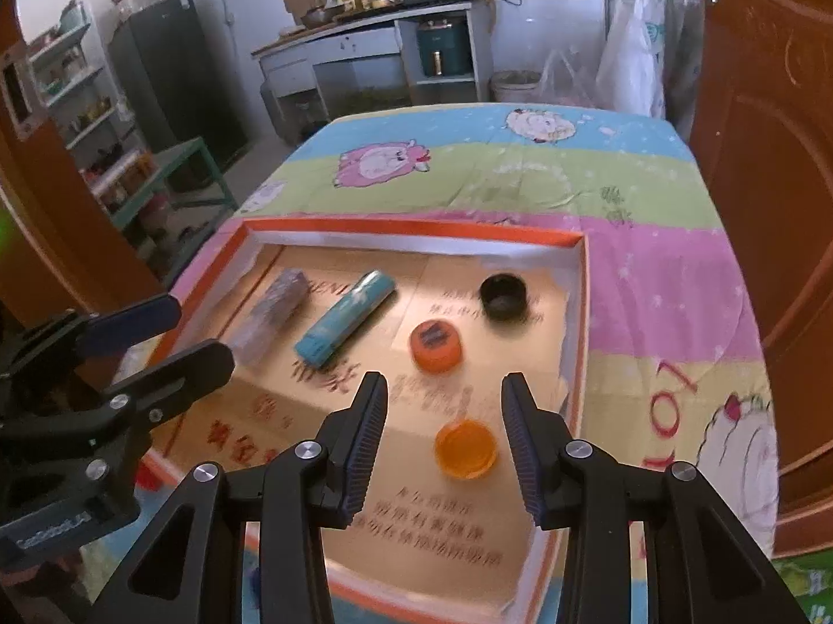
Scanning upward from the bottom edge of the image, which of the dark insert or the open orange cap at x=466, y=450 do you hit first?
a: the dark insert
b: the open orange cap
b: the open orange cap
Discarding the one that sits lower in the picture, which of the dark insert or the open orange cap at x=466, y=450 is kept?
a: the open orange cap
b: the dark insert
b: the dark insert
To approach the grey patterned lighter at x=276, y=313 from the side facing the open orange cap at x=466, y=450, do I come in from the left or right, in the camera view?
a: right
b: left
a: right
Which way, left or right, should you tell someone standing behind the camera and facing the same way to turn so the striped cartoon-sheep cloth at x=655, y=253 is straight ahead?
a: left
b: right
b: right
